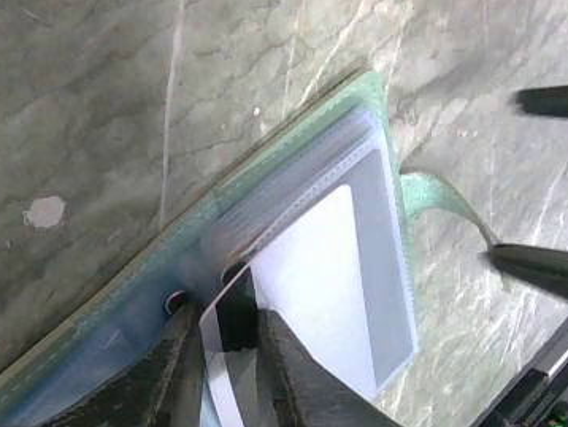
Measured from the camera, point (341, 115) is 16.4 cm away.
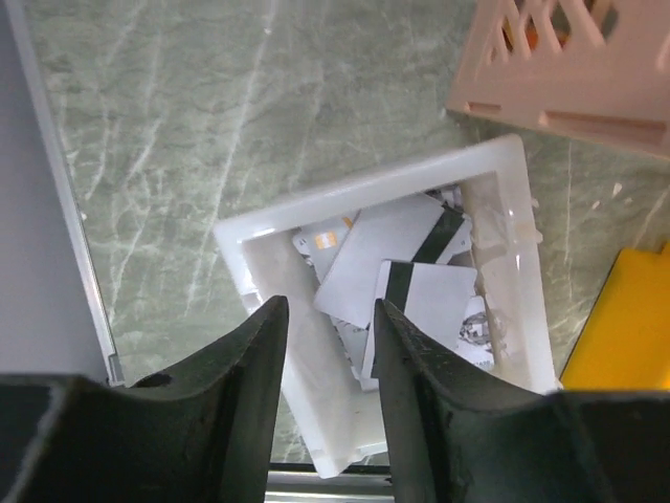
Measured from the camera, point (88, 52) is 21.4 cm away.
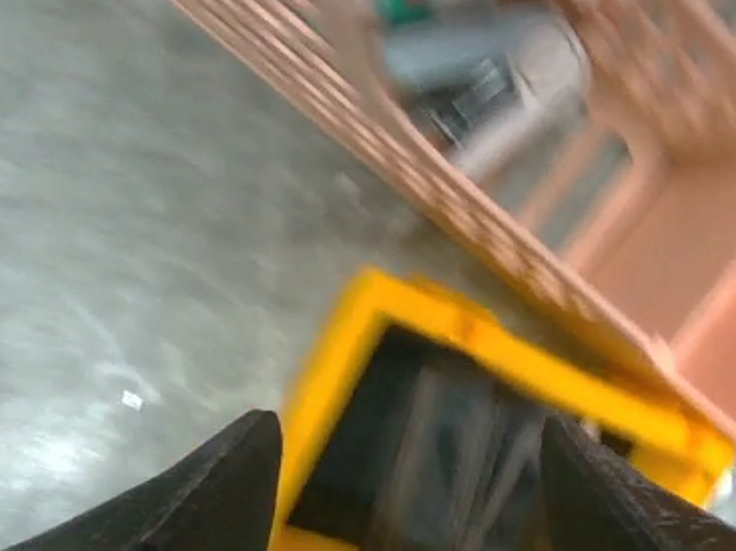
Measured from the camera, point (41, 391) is 28.5 cm away.
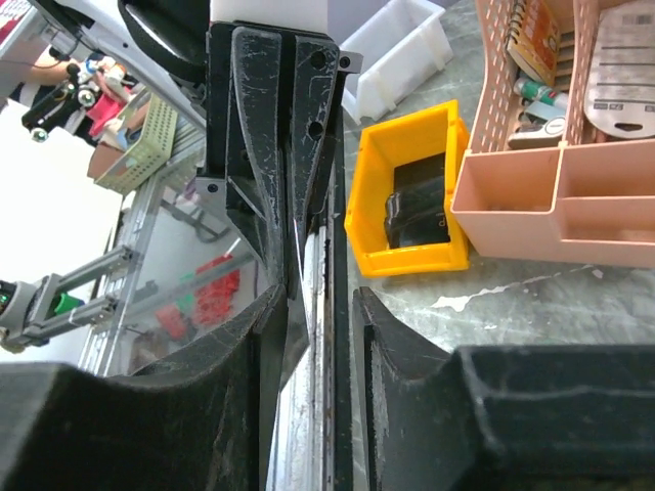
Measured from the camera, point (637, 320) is 31.8 cm away.
